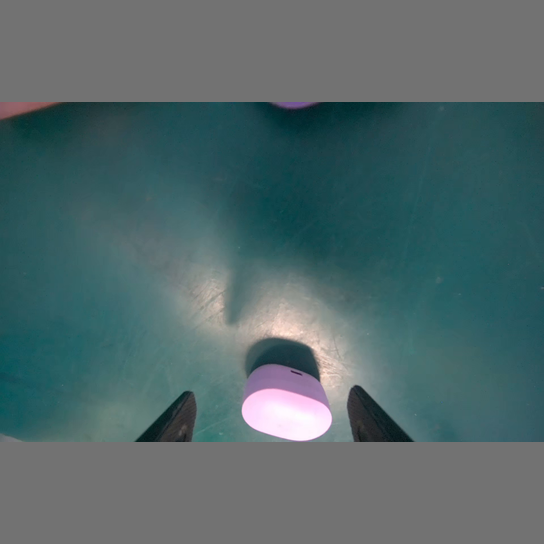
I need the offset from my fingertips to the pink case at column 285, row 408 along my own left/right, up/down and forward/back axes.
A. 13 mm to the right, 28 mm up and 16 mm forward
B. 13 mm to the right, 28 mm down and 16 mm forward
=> B
